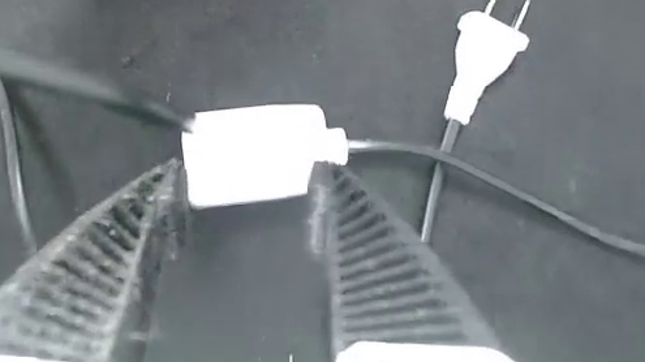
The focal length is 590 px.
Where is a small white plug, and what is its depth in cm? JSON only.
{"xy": [489, 44], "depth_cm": 21.6}
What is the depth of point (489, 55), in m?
0.216
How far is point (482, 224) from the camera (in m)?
0.210
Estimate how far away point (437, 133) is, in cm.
21.6
